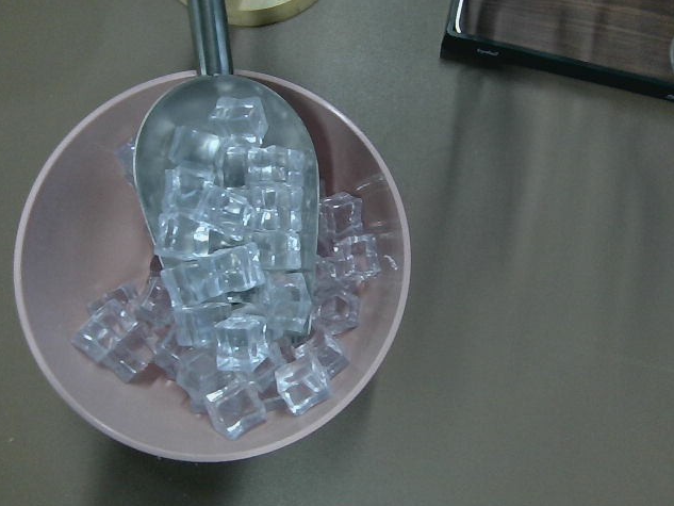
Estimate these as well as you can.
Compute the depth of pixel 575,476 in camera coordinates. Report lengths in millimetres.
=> ~339 mm
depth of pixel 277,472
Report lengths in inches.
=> ~13.0 in
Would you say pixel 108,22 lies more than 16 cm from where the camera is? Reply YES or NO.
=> YES
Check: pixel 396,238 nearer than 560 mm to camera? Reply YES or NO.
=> YES
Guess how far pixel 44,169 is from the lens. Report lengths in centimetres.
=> ~25.3 cm
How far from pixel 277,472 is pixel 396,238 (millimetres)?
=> ~183 mm
